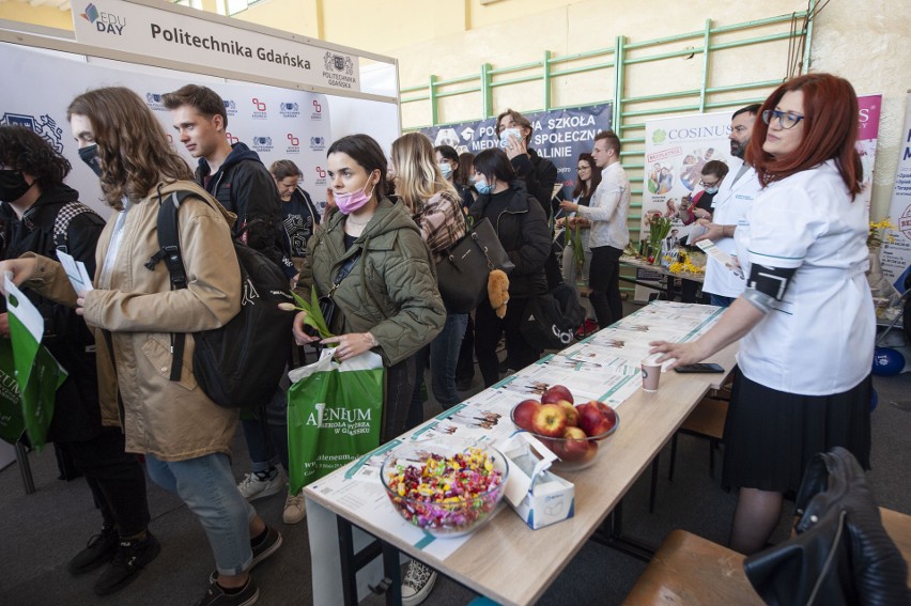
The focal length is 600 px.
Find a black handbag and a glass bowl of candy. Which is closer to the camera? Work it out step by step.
Black handbag: at (471, 267), depth ≈ 223.1 cm
Glass bowl of candy: at (445, 484), depth ≈ 110.3 cm
Comparison: 110.3 < 223.1
Answer: glass bowl of candy
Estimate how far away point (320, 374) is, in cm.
161.7
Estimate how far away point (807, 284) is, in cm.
134.8
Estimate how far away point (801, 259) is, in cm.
129.5
